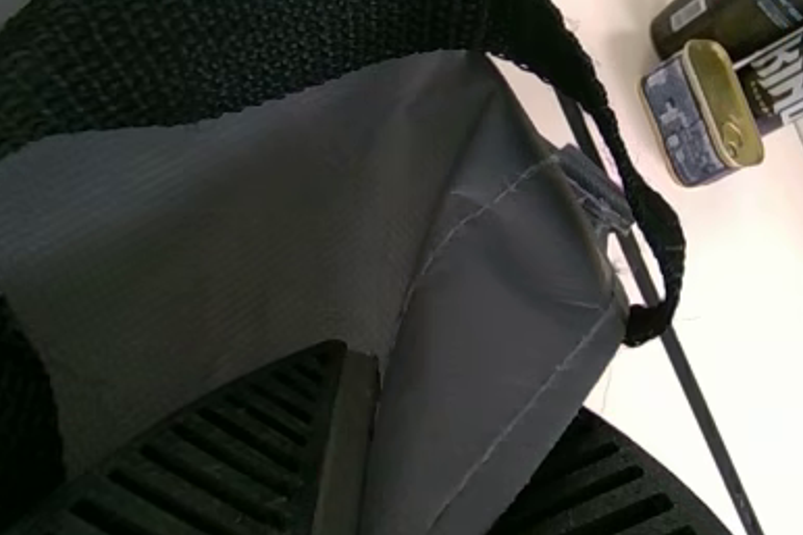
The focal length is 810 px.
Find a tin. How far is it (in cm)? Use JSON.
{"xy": [695, 105], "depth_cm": 56.9}
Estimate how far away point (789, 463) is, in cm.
58.0
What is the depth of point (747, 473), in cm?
54.7
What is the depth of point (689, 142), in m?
0.577
